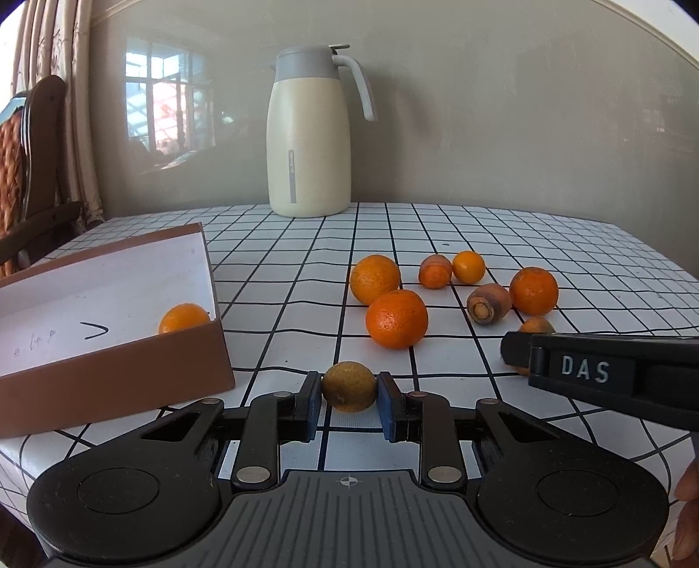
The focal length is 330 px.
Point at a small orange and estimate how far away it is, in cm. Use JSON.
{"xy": [468, 266], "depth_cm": 27.6}
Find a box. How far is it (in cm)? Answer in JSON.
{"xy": [131, 372], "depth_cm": 14.0}
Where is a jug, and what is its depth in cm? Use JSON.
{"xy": [310, 136], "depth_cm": 42.6}
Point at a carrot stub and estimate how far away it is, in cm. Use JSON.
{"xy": [489, 303], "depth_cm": 21.6}
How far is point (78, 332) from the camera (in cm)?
21.4
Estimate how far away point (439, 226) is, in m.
0.449
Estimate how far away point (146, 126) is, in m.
0.538
